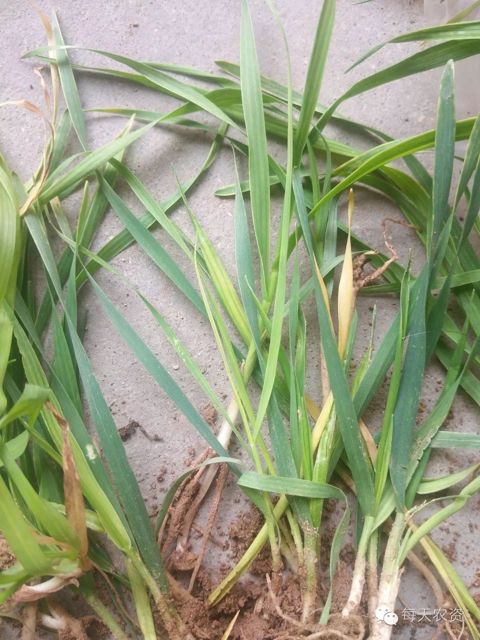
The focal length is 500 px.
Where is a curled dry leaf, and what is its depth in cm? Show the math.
Location: (73, 489)
Edge pixels: (48, 402), (87, 568)
Size in the image = sqrt((87 - 48)^2 + (568 - 402)^2) = 171 px
Real size: about 6.6 cm
Depth = focal length * real size / size in the image = 500 * 6.6 / 171 = 19.3 cm
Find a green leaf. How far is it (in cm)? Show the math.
Location: (339, 377)
Edge pixels: (296, 170), (370, 513)
Size in the image = sqrt((370 - 296)^2 + (513 - 170)^2) = 351 px
Real size: about 15.9 cm
Depth = focal length * real size / size in the image = 500 * 15.9 / 351 = 22.6 cm
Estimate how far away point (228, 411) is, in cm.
25.9
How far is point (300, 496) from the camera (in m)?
0.231
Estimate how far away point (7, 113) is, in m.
0.291
